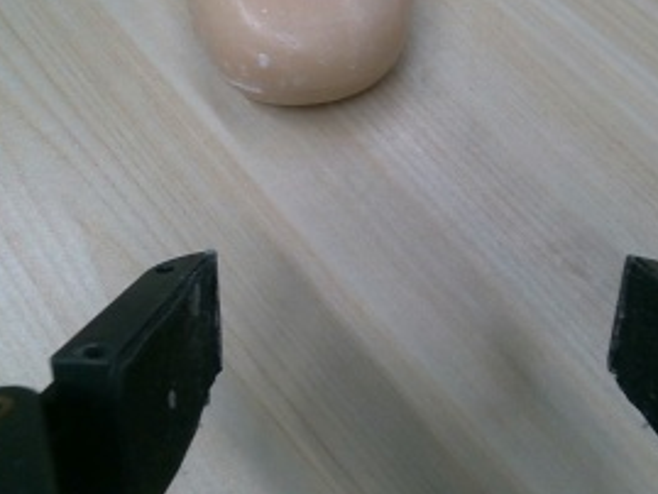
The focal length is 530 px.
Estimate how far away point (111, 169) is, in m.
0.138
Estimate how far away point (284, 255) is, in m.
0.134
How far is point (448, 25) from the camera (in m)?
0.150
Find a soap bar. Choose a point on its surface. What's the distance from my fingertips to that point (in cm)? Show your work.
Where the fingertips would meet: pixel (405, 272), depth ≈ 11.2 cm
Soap bar: pixel (302, 11), depth ≈ 12.0 cm
Forward = object depth - fingertip depth = 12.0 - 11.2 = 0.8 cm
Right of the fingertips ≈ -2.3 cm
Down from the fingertips ≈ -5.9 cm
Straight-line distance = √(forward² + right² + down²) = √(0.8² + (-2.3)² + (-5.9)²) = 6.4 cm
